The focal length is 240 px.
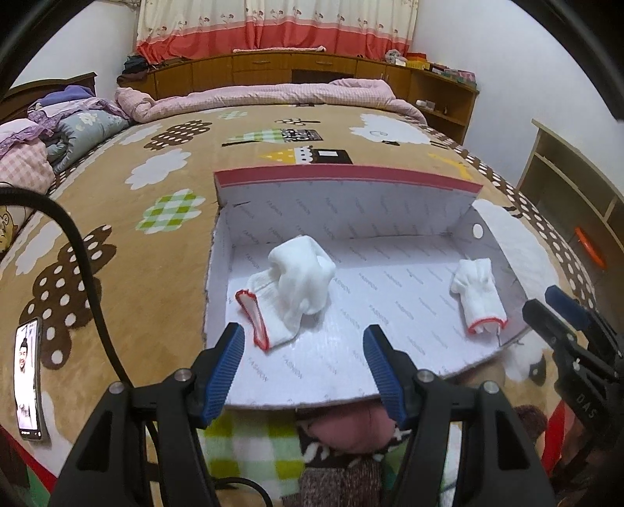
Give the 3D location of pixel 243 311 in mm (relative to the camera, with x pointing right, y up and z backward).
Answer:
(-50, -38, -199)

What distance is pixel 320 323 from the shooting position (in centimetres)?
19.4

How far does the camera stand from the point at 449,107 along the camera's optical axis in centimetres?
144.6

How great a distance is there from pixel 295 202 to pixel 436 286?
16.5 centimetres

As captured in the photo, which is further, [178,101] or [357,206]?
[178,101]

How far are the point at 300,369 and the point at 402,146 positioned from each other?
0.58m

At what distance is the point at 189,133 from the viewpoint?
0.57 meters

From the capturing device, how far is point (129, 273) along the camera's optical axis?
0.716ft

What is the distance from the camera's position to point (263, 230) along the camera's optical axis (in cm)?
23.3

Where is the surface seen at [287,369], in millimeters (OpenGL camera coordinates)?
(-11, -78, -170)

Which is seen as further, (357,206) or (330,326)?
(357,206)

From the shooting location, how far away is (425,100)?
1.52m

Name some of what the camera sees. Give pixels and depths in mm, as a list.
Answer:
- bunched glove [300,284]: 175 mm
- shoe box [343,233]: 252 mm

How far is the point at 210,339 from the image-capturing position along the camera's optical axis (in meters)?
0.14

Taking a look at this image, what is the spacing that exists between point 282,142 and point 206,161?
6.85 inches

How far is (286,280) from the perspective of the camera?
17.6cm

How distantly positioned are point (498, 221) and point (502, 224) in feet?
0.03

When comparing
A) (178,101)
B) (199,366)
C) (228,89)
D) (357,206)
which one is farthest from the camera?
(228,89)
